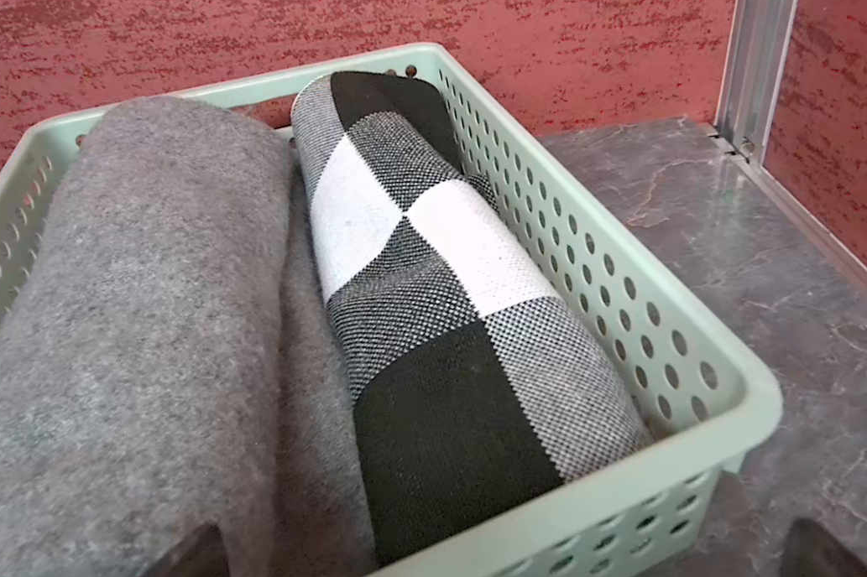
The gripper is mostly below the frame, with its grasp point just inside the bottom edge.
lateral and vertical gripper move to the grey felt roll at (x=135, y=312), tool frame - Left 13.0 cm and down 2.3 cm.
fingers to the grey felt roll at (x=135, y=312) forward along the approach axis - 10.7 cm.
